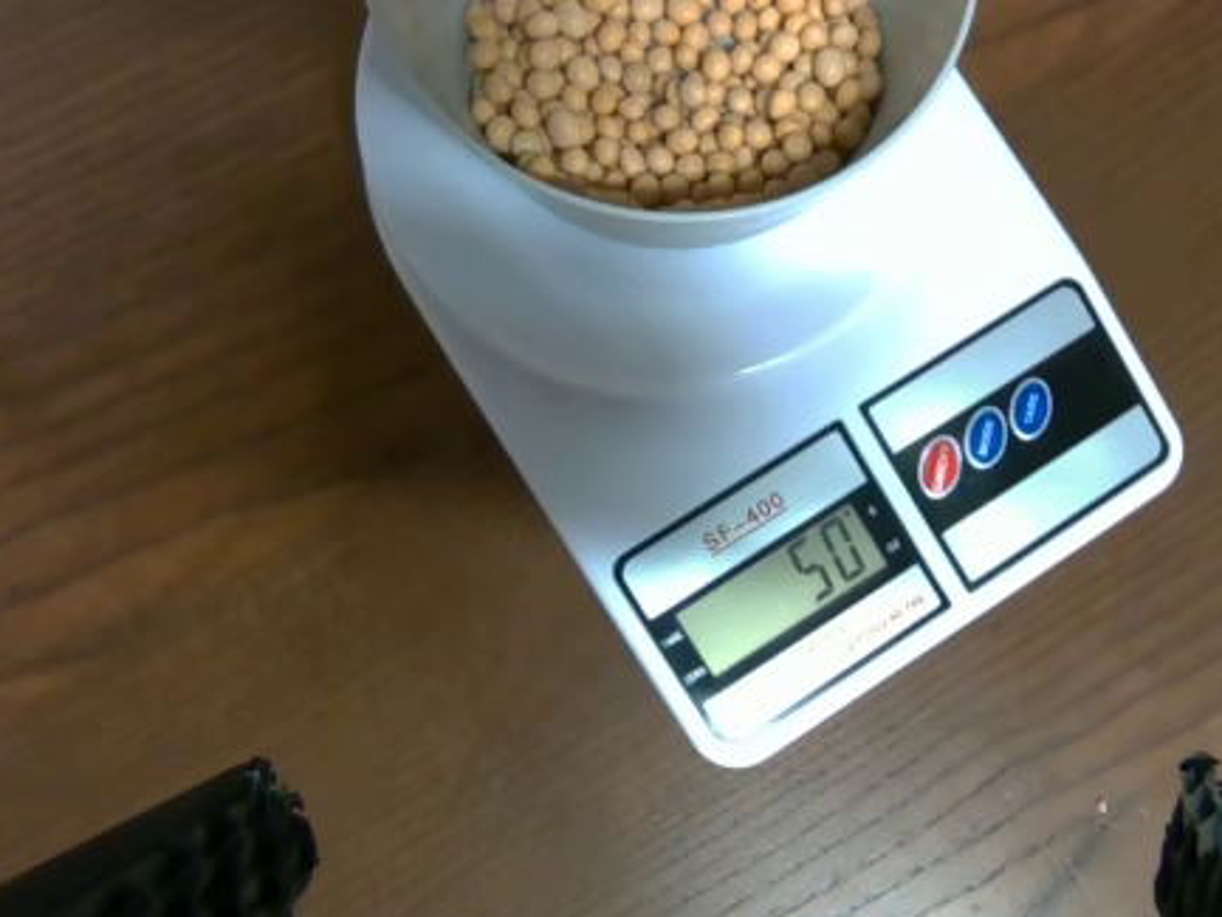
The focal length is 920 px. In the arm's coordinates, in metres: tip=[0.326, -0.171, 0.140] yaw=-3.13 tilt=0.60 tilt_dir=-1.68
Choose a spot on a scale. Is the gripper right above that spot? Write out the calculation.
Scale: pixel (831, 418)
Spot straight below the gripper: (693, 722)
Gap right in the picture ≈ 0.033 m
Gap up in the picture ≈ 0.074 m
Picture right, in the arm's axes = (cos(yaw), sin(yaw)) = (cos(-3.13), sin(-3.13)) = (-1.000, -0.012)
Picture up, in the arm's axes = (-sin(yaw), cos(yaw)) = (0.012, -1.000)
Move = gap right × picture right + gap up × picture up = 0.033 × (-1.000, -0.012) + 0.074 × (0.012, -1.000) = (-0.032, -0.074) m
Goal = tip + move = (0.326, -0.171) + (-0.032, -0.074) = (0.294, -0.245) m
Distance to move = √((-0.032)² + (-0.074)²) = 0.081 m
Lined up (within 0.02 m)? 0.081 ≥ 0.02, so no
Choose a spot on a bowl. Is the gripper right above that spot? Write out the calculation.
Bowl: pixel (424, 52)
Spot straight below the gripper: (693, 722)
Gap right in the picture ≈ -0.056 m
Gap up in the picture ≈ 0.134 m
Picture right, in the arm's axes = (cos(yaw), sin(yaw)) = (cos(-3.13), sin(-3.13)) = (-1.000, -0.012)
Picture up, in the arm's axes = (-sin(yaw), cos(yaw)) = (0.012, -1.000)
Move = gap right × picture right + gap up × picture up = -0.056 × (-1.000, -0.012) + 0.134 × (0.012, -1.000) = (0.058, -0.133) m
Goal = tip + move = (0.326, -0.171) + (0.058, -0.133) = (0.384, -0.304) m
Distance to move = √(0.058² + (-0.133)²) = 0.145 m
Lined up (within 0.02 m)? 0.145 ≥ 0.02, so no
